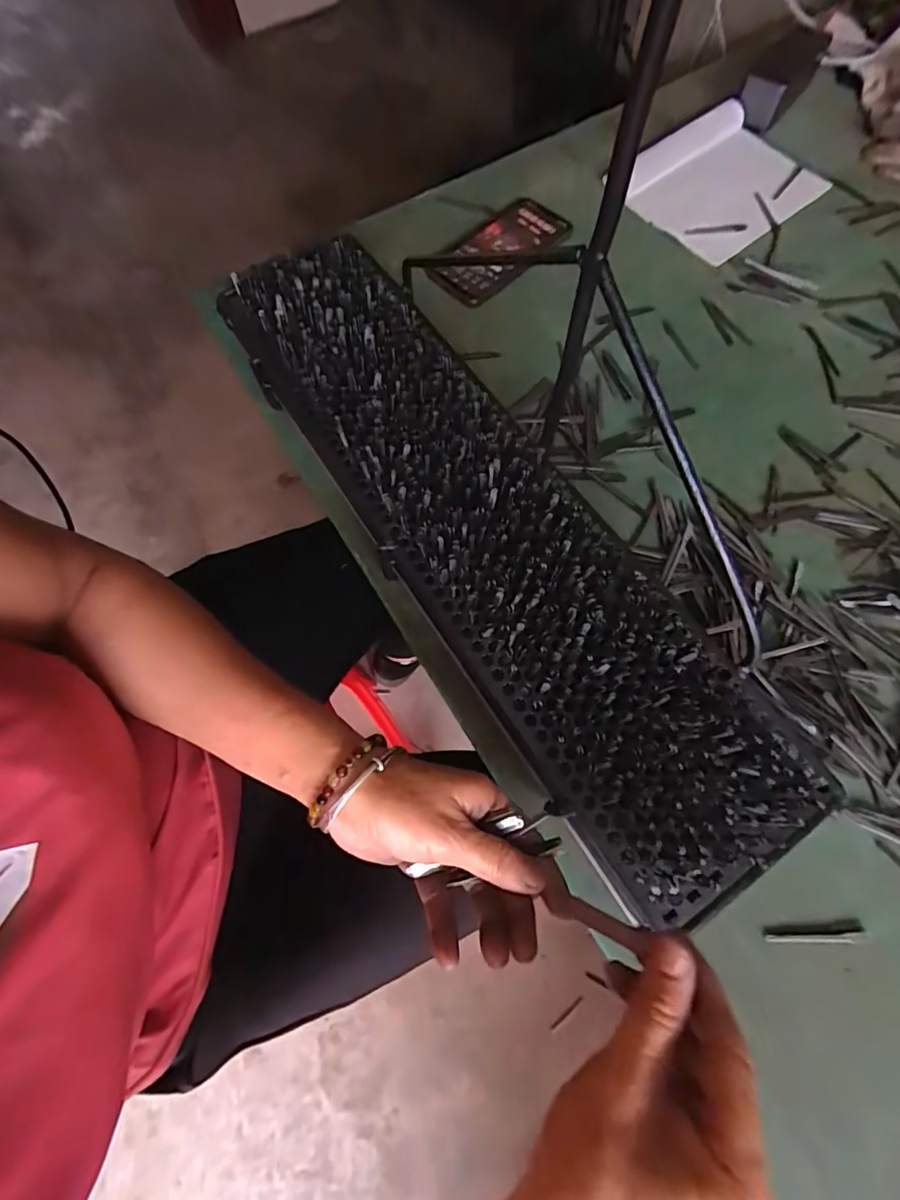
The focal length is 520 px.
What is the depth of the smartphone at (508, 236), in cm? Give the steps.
Opposite edges: (443, 291), (551, 210)
True span parallel to the image plane ≈ 14.4 cm
Apparent span = sqrt((551 - 443)^2 + (291 - 210)^2) = 135 px
Distance = focal length * true span / apparent span = 520 * 14.4 / 135 = 55.5 cm
